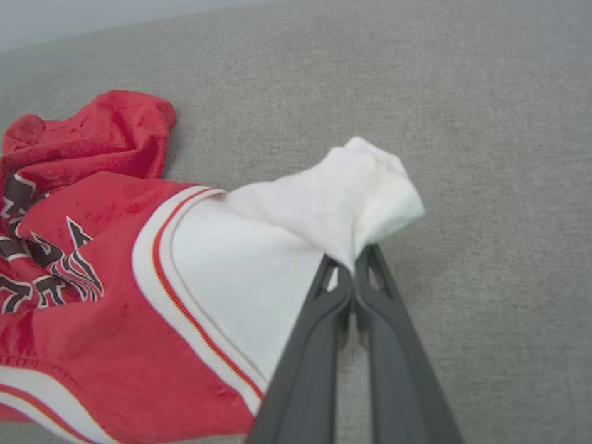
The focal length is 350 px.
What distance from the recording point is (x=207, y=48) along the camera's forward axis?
35.9cm

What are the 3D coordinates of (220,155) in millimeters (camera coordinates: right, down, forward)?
(-55, -50, 273)

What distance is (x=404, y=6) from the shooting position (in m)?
0.32

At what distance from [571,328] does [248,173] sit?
220mm

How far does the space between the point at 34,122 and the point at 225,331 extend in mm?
312

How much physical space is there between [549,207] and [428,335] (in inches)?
4.22

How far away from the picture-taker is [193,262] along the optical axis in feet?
0.43

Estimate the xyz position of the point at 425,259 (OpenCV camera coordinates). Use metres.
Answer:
(0.075, 0.022, 0.195)

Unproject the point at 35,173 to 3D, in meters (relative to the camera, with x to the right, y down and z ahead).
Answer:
(-0.181, -0.034, 0.266)

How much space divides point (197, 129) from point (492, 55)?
0.24 m

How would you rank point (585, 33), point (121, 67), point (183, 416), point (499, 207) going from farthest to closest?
1. point (121, 67)
2. point (585, 33)
3. point (499, 207)
4. point (183, 416)

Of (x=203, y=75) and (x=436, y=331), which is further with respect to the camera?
(x=203, y=75)

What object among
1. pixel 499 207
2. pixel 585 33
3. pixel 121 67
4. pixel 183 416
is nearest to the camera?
pixel 183 416

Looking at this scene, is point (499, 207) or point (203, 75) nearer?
point (499, 207)

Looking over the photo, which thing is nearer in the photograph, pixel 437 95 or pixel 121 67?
pixel 437 95

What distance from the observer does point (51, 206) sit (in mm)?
249

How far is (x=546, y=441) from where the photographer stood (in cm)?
14.6

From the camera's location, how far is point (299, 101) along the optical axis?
0.922ft

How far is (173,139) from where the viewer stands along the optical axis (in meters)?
0.30

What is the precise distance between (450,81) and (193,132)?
205mm

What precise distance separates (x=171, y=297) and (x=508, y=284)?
0.549 ft

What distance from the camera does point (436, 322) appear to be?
0.589ft

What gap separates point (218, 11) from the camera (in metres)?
0.41
